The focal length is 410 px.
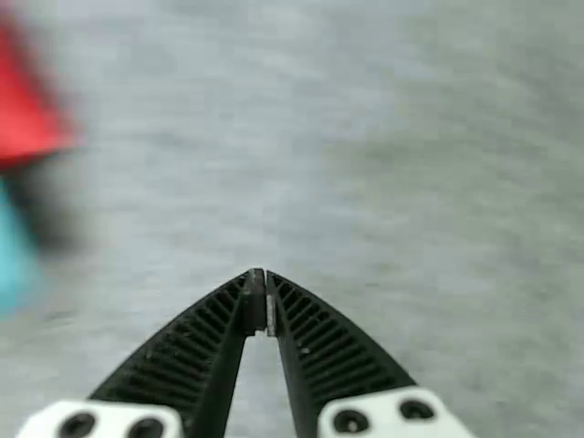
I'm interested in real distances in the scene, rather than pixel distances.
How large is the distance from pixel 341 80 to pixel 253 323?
123 mm

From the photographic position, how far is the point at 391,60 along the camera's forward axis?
0.592 ft

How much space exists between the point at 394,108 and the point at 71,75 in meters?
0.148

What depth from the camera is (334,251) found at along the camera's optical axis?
21.4 cm

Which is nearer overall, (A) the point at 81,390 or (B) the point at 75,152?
(B) the point at 75,152

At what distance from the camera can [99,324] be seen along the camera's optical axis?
0.801 feet

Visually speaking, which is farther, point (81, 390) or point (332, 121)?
point (81, 390)

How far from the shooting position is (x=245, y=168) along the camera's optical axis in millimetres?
209

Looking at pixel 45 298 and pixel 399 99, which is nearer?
pixel 399 99

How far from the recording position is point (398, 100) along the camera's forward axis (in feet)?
0.614

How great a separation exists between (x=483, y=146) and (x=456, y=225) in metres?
0.039

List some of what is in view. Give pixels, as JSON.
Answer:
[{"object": "red cloth", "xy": [27, 109]}, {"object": "teal cloth", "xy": [11, 256]}]

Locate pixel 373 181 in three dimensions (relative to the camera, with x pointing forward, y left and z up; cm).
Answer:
(20.1, -4.5, 1.7)

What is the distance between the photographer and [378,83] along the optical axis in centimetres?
18.5

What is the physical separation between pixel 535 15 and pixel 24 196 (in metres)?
0.239

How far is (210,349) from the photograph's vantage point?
0.315 ft

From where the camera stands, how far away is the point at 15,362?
0.254m

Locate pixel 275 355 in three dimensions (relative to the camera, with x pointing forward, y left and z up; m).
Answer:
(0.253, 0.004, -0.085)
